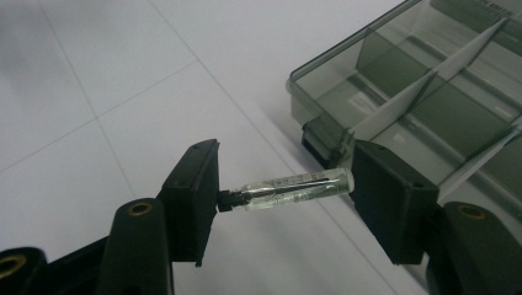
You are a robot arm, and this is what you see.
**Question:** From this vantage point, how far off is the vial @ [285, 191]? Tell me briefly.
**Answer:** The camera is separated from the vial @ [285, 191] by 8.3 cm.

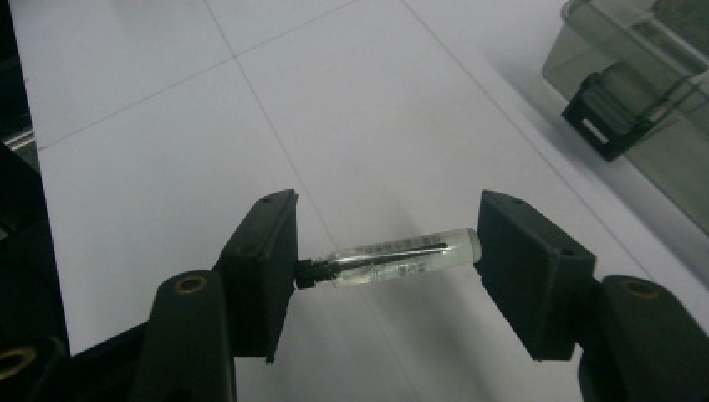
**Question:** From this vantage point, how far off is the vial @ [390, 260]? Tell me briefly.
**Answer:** The camera is separated from the vial @ [390, 260] by 8.3 cm.

